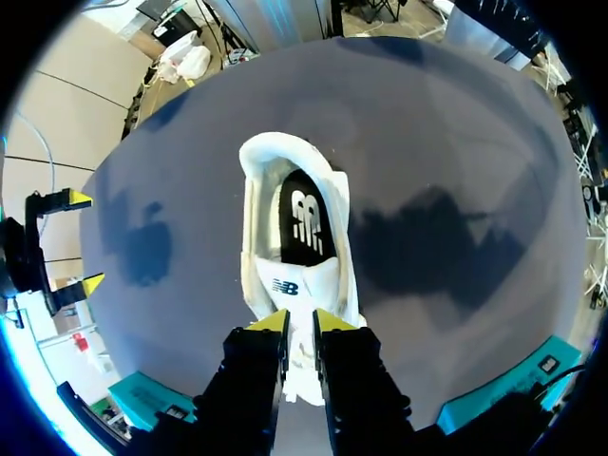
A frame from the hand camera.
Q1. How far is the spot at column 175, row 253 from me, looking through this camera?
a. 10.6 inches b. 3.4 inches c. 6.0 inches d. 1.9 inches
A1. a

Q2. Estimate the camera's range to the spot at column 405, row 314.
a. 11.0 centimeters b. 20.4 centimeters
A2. b

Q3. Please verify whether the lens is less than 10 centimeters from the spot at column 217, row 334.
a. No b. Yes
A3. a

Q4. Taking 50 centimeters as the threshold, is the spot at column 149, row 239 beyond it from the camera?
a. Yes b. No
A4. b

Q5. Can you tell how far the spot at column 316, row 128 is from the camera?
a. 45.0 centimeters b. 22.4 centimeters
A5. b

